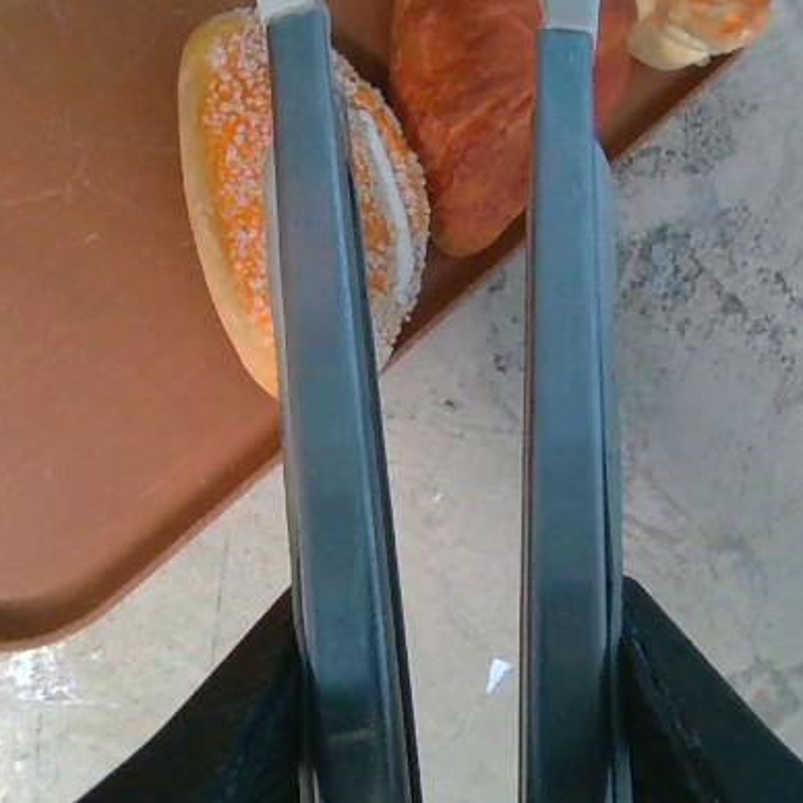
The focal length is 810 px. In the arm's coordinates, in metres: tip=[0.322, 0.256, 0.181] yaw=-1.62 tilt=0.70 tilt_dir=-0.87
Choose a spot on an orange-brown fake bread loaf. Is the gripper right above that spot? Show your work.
Orange-brown fake bread loaf: at (226, 121)
Where the gripper would land: (466, 619)
Error right in the image ≈ 0.007 m (measured in the arm's xy plane; from this camera angle, the point appears left of the landing spot)
Error up in the image ≈ 0.087 m
Image right, in the arm's axes = (cos(yaw), sin(yaw)) = (cos(-1.62), sin(-1.62)) = (-0.049, -0.999)
Image up, in the arm's axes = (-sin(yaw), cos(yaw)) = (0.999, -0.049)
Move = error right · image right + error up · image up = 0.007 · (-0.049, -0.999) + 0.087 · (0.999, -0.049) = (0.087, -0.011) m
Goal = tip + move = (0.322, 0.256) + (0.087, -0.011) = (0.409, 0.245) m
Length of the move = √(0.087² + (-0.011)²) = 0.088 m
Lined up (within 0.02 m)? 0.088 ≥ 0.02, so no
